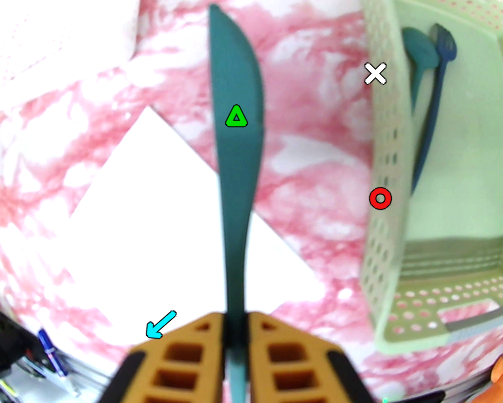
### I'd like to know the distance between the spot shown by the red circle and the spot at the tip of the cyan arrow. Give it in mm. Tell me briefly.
Close to 252 mm.

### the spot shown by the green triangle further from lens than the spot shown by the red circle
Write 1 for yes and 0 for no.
0

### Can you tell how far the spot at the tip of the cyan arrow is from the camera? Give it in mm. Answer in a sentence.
The depth is 247 mm.

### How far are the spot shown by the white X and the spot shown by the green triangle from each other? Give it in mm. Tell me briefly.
Roughly 158 mm in a straight line.

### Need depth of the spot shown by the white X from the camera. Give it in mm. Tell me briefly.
Looks like 171 mm.

